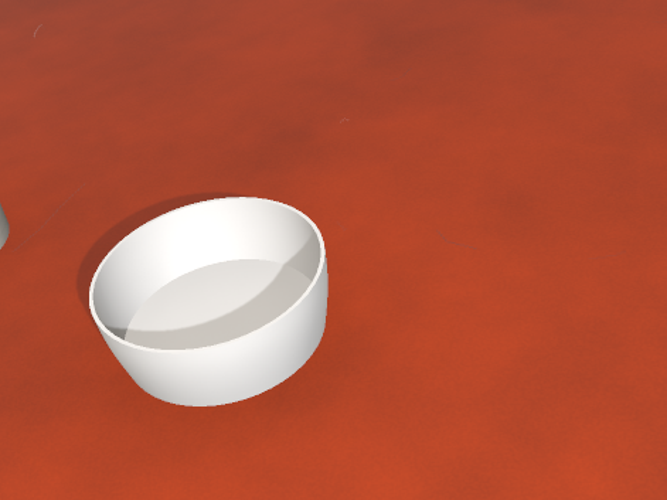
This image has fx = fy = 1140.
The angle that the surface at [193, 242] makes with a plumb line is 10 deg.
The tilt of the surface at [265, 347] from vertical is 7 deg.
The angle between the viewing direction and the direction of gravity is 53 deg.
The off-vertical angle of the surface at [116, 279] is 8 deg.
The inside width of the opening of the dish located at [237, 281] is 6.2 centimetres.
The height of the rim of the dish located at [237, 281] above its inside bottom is 2.0 centimetres.
